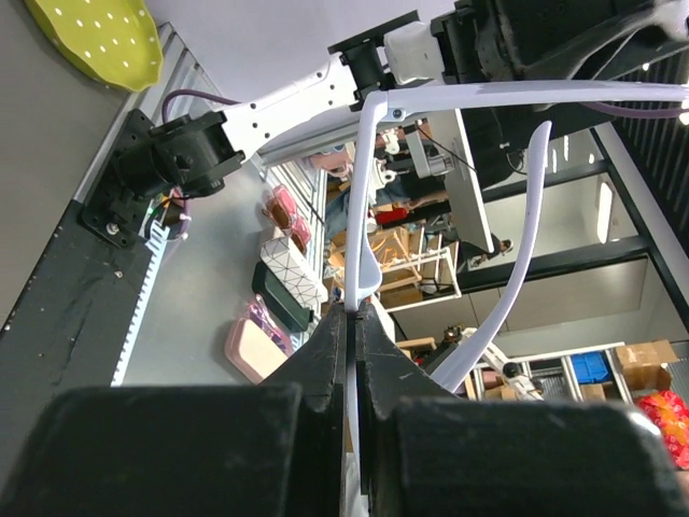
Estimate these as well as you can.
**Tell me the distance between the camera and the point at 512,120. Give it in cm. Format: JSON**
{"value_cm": 89.8}

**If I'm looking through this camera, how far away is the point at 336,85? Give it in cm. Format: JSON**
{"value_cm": 53.2}

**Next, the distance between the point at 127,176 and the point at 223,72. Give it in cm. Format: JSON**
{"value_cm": 36.1}

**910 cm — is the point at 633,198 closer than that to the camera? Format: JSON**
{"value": true}

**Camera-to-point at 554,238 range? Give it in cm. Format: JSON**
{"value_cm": 425.9}

